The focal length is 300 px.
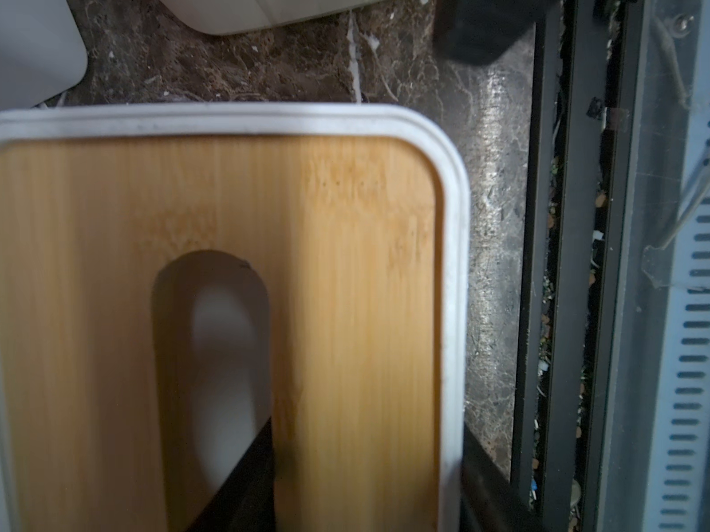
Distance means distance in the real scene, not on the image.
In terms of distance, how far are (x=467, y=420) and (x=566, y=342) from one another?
0.288 feet

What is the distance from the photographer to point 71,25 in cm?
20.1

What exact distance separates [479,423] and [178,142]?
0.243 meters

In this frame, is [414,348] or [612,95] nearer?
[414,348]

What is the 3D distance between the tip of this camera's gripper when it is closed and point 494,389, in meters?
0.159

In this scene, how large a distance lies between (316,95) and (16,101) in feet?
0.604

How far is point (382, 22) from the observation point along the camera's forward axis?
18.9 cm

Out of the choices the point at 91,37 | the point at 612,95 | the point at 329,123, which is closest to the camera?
the point at 329,123

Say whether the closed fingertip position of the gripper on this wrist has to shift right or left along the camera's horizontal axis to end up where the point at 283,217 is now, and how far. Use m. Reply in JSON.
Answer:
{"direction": "left", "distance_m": 0.019}

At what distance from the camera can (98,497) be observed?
0.085 meters

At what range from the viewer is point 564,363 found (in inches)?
8.22

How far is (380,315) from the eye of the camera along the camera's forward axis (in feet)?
0.231

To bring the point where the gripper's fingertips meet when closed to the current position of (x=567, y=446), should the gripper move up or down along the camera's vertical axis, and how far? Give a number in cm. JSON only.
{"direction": "down", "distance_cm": 7.6}

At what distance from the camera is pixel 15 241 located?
0.247 feet

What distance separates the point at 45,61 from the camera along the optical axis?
0.194m

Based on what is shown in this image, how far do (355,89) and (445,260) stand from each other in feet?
0.563

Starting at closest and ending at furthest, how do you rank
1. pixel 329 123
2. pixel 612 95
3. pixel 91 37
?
pixel 329 123, pixel 612 95, pixel 91 37

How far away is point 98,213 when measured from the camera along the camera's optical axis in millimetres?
72

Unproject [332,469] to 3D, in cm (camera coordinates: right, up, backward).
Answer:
(-0.6, -4.8, -7.7)

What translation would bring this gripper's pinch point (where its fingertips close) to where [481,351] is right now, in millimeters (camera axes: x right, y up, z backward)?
(88, -9, -117)

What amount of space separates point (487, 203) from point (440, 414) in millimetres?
162

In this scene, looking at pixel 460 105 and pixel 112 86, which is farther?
pixel 112 86

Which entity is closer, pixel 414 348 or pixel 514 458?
pixel 414 348

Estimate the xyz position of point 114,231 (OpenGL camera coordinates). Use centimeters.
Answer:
(-5.7, 0.8, -7.3)

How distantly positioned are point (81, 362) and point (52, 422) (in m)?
0.019

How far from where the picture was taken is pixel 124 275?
75 mm

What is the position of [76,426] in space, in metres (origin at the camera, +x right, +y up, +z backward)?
(-0.073, -0.040, -0.082)
